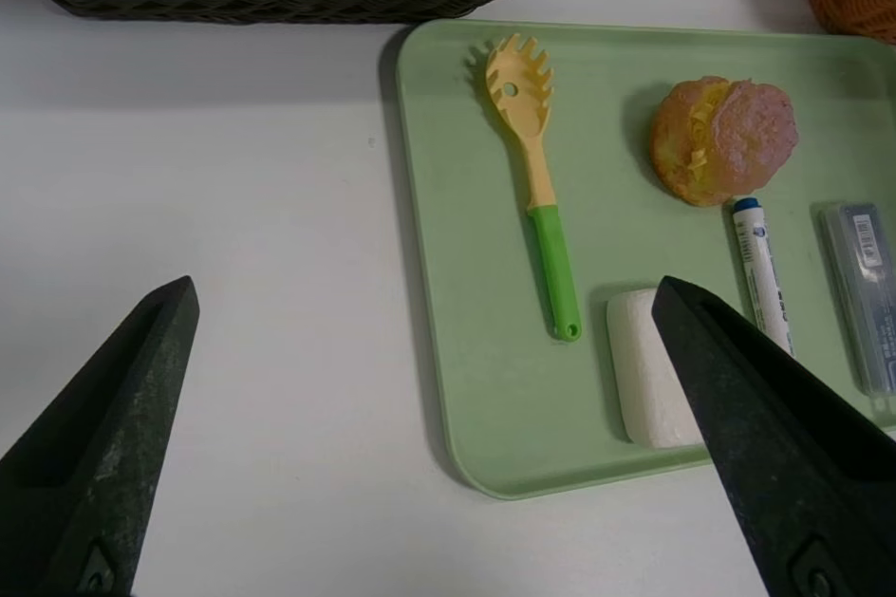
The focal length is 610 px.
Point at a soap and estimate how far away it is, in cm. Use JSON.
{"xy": [661, 422], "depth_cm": 32.4}
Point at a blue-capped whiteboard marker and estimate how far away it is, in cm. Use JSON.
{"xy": [749, 214], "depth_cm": 37.4}
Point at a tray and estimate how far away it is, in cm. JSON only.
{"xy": [533, 427], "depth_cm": 33.4}
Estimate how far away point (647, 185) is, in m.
0.38
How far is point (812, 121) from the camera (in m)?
0.42
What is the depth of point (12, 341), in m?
0.29
